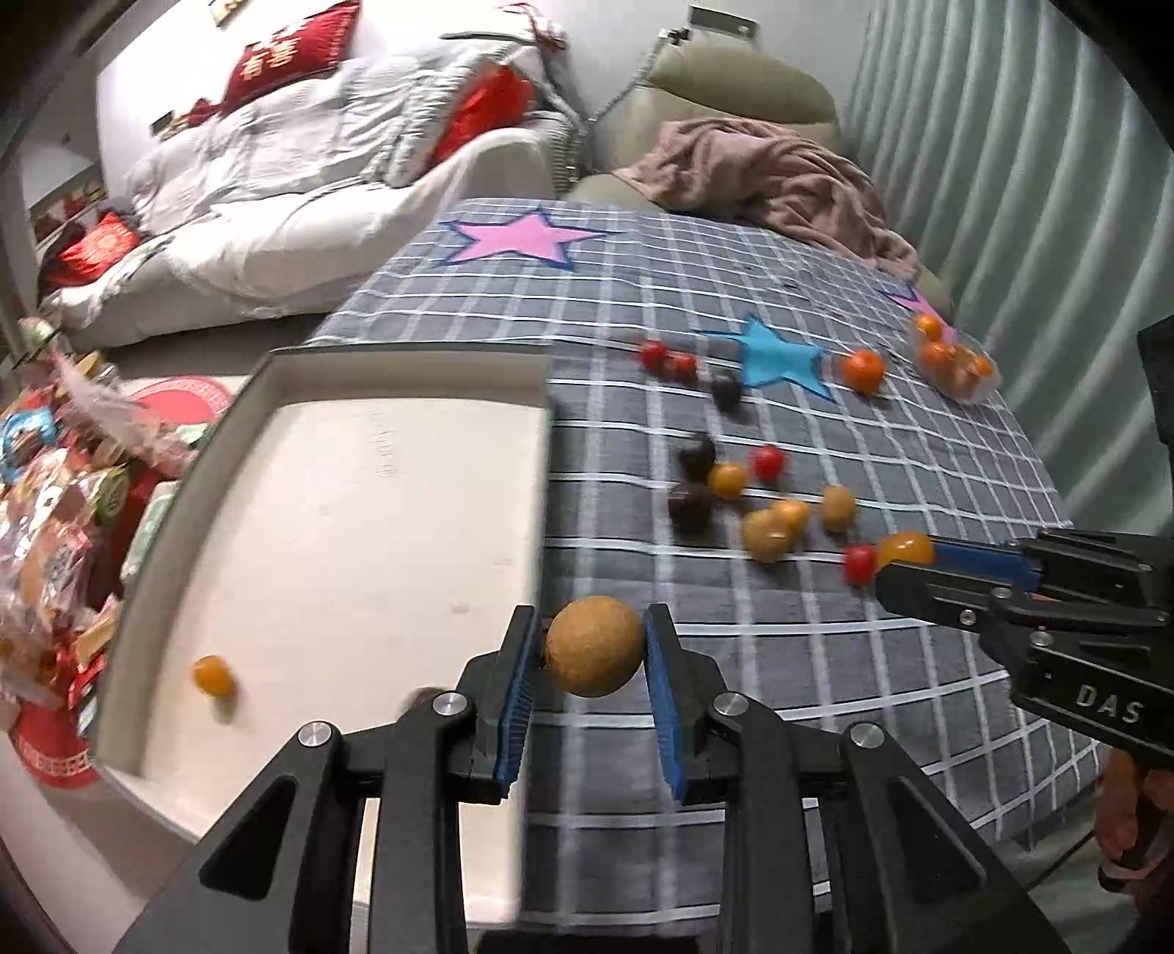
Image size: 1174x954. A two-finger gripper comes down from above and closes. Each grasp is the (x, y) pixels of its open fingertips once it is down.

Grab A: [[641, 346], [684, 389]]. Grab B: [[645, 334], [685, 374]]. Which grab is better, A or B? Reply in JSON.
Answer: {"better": "A", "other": "slips"}

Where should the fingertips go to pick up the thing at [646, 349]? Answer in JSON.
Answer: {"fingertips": [[678, 391], [690, 352]]}

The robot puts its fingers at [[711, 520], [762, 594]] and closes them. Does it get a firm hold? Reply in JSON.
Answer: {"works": false, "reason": "slips"}

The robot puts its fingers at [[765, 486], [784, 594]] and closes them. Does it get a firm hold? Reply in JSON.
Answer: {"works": true}

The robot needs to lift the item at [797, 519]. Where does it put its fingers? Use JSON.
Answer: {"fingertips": [[749, 503], [801, 569]]}

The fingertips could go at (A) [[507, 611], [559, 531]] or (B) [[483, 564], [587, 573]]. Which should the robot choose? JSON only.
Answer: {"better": "B", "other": "slips"}

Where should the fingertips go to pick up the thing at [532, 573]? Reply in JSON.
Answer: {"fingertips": [[514, 496], [565, 499]]}

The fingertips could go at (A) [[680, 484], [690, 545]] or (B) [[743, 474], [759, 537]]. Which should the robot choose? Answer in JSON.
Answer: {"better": "A", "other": "misses"}

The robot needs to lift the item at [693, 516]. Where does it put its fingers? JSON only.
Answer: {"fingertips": [[677, 481], [688, 548]]}

